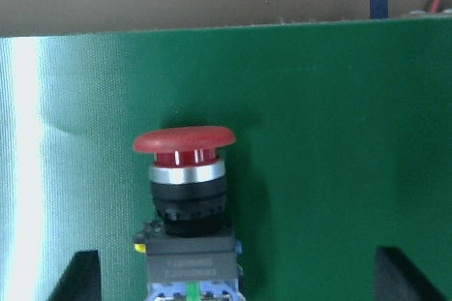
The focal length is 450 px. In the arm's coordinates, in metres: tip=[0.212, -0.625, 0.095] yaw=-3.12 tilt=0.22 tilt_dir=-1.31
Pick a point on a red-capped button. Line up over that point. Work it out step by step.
Red-capped button: at (182, 198)
Spot straight below the gripper: (234, 251)
Error right in the picture ≈ -0.020 m
Error up in the picture ≈ 0.019 m
Picture right, in the arm's axes = (cos(yaw), sin(yaw)) = (cos(-3.12), sin(-3.12)) = (-1.000, -0.022)
Picture up, in the arm's axes = (-sin(yaw), cos(yaw)) = (0.022, -1.000)
Move = error right · picture right + error up · picture up = -0.020 · (-1.000, -0.022) + 0.019 · (0.022, -1.000) = (0.020, -0.019) m
Goal = tip + move = (0.212, -0.625) + (0.020, -0.019) = (0.232, -0.644) m
Length of the move = √(0.020² + (-0.019)²) = 0.028 m
Lined up already (within 0.02 m)? 0.028 ≥ 0.02, so no
